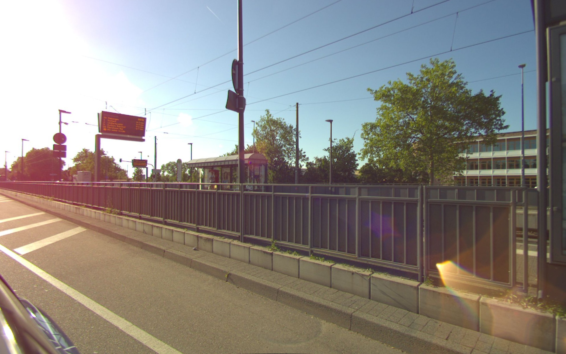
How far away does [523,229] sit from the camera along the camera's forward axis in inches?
94.7

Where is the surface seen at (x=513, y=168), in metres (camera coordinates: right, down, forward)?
(53.53, -1.66, 66.97)

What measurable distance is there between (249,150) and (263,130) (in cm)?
642

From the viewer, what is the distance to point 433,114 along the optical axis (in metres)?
25.7

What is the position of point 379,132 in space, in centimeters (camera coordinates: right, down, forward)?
(941, -390, 2737)

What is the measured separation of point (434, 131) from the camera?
26952 mm

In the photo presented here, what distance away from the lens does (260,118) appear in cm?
4103

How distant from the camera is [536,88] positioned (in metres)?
2.36

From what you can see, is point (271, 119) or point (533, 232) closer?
point (533, 232)

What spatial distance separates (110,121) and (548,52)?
1231cm

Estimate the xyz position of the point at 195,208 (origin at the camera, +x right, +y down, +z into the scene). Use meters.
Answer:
(-1.65, 0.62, 5.85)

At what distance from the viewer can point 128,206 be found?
8246 millimetres

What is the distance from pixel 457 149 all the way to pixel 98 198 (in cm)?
2607

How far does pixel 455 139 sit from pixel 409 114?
5191 mm

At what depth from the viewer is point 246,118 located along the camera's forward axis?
547cm

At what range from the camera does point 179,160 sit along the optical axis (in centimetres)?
2976

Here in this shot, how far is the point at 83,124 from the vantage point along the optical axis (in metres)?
22.3

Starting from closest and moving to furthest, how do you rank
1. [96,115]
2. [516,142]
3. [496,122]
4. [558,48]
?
[558,48]
[96,115]
[496,122]
[516,142]

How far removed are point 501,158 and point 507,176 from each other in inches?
169

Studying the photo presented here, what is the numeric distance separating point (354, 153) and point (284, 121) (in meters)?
13.3

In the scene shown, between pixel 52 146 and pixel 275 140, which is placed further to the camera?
pixel 275 140

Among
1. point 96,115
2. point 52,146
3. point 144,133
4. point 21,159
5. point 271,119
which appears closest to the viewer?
point 96,115

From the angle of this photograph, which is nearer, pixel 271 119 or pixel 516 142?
pixel 271 119
